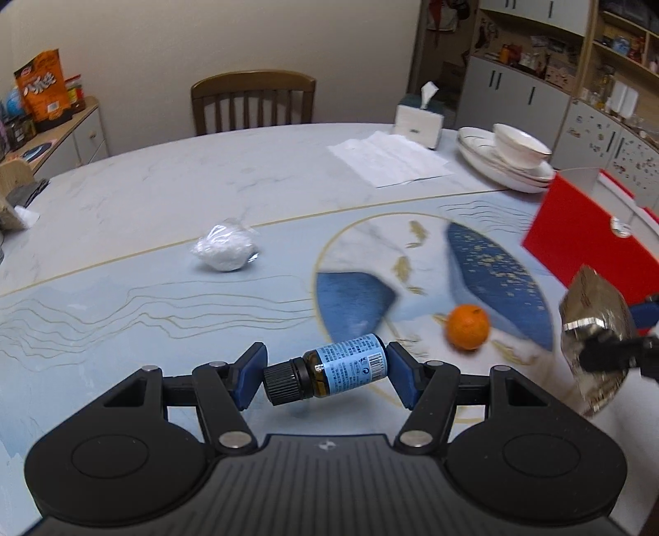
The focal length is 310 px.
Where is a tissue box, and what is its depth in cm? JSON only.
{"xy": [419, 125], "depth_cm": 50.6}
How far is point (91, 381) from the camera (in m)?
0.176
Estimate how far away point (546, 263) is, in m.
0.314
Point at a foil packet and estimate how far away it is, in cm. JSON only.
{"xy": [587, 308], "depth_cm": 13.2}
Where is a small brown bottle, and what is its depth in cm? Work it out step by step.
Pixel: (333, 369)
Opposite edges: (265, 388), (385, 354)
Apparent span = sqrt((385 - 265)^2 + (388 - 354)^2) = 125 px
Real span ≈ 5.7 cm
Distance from the camera = focal length * real span / apparent span = 310 * 5.7 / 125 = 14.1 cm
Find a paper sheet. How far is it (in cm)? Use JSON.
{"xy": [383, 158], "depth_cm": 46.1}
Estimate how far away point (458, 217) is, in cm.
36.8
